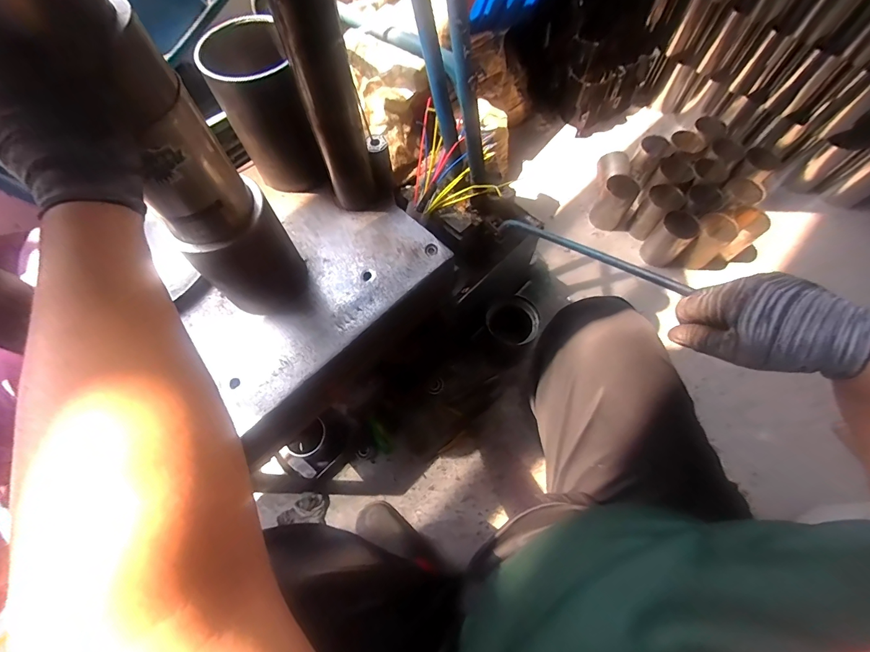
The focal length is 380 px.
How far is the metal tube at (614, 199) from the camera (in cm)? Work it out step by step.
Opposite edges: (628, 176), (599, 229)
Real size ~ 17.5 cm
Size in the image = sqrt((628 - 599)**2 + (229 - 176)**2) = 60 px
Depth = focal length * real size / size in the image = 380 * 17.5 / 60 = 110.8 cm
